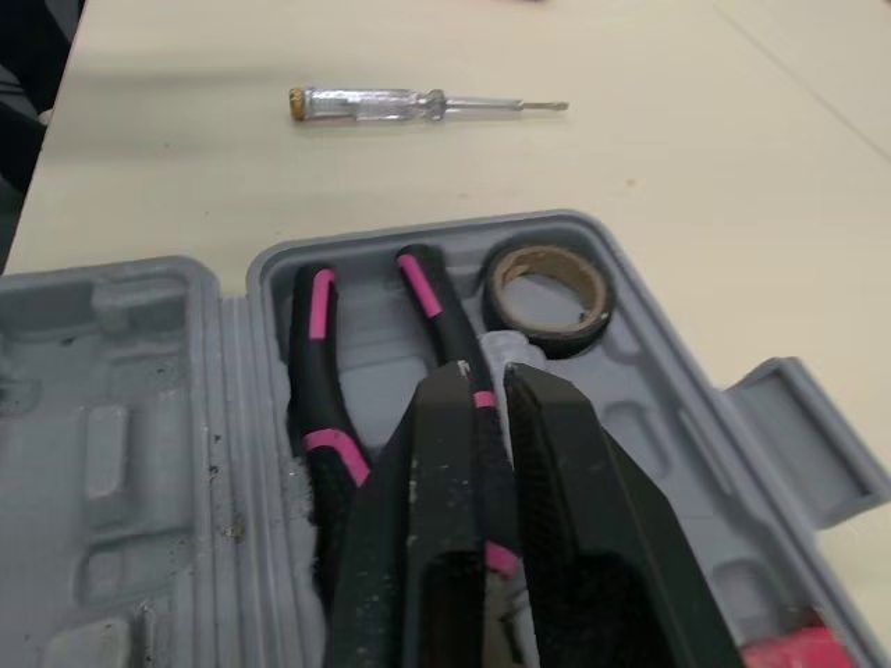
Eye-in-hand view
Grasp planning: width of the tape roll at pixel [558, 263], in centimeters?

Close to 4.2 centimeters.

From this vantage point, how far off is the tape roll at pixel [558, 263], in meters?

I'd estimate 0.183 meters.

